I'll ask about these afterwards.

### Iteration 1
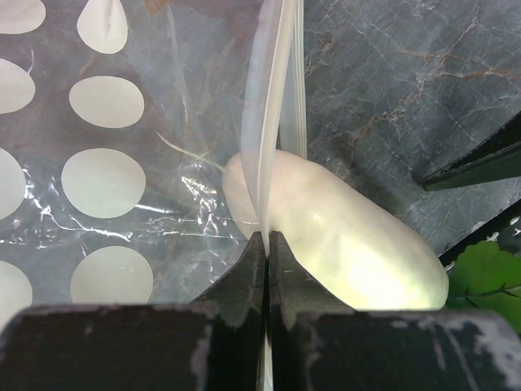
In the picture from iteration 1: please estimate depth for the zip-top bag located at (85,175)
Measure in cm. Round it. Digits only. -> 19

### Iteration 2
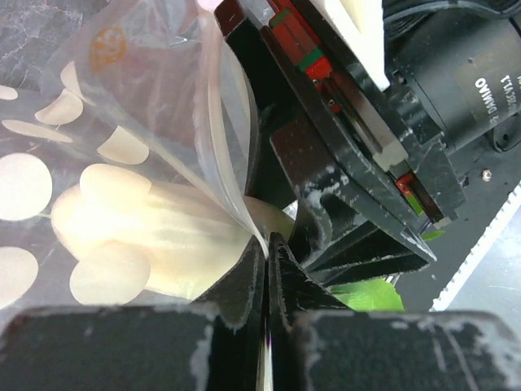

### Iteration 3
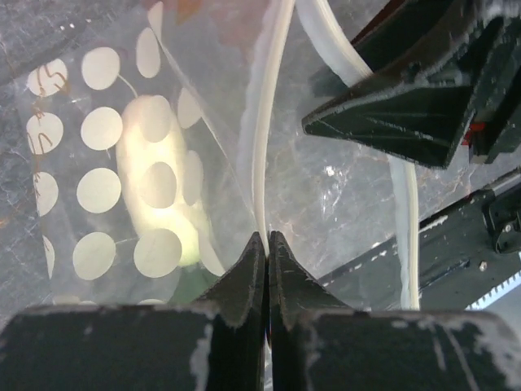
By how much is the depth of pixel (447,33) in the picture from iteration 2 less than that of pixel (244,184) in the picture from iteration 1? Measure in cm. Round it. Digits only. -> 6
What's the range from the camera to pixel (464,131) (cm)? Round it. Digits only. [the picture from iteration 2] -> 11
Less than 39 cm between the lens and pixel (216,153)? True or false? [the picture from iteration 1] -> True.
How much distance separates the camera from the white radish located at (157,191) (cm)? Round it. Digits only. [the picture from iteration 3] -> 30
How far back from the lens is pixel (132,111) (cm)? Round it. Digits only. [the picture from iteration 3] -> 30
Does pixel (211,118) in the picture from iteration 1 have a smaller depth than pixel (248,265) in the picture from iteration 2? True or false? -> False.
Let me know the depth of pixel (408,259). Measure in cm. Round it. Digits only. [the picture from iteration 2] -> 15
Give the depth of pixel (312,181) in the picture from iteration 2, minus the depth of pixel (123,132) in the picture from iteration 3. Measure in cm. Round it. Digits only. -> -21
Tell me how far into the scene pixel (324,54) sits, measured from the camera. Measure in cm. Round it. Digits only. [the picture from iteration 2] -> 9
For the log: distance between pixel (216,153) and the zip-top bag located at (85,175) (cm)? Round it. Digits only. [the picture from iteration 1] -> 7
